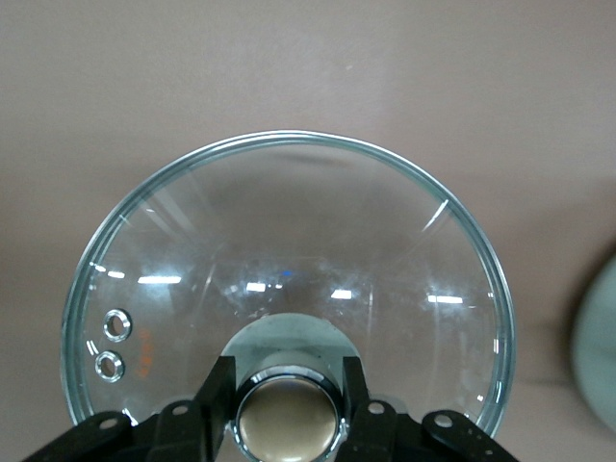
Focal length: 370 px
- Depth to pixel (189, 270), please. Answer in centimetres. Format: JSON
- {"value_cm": 23.3}
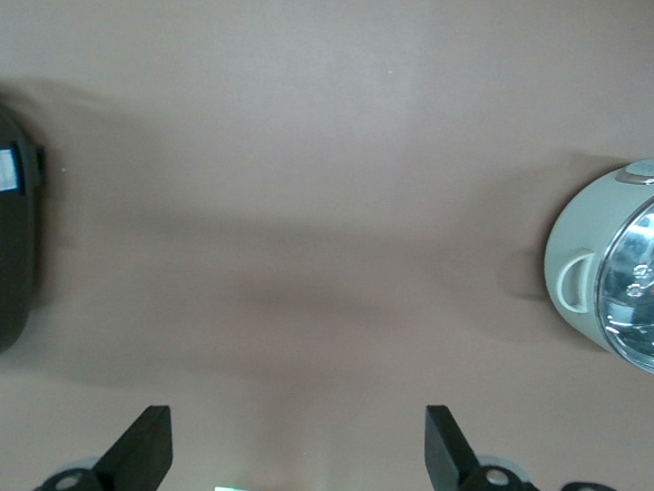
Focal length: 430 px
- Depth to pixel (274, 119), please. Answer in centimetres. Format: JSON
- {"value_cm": 55.0}
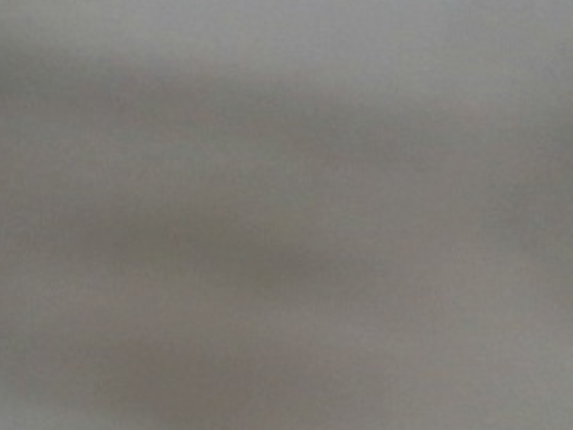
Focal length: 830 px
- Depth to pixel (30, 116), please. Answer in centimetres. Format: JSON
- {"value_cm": 53.2}
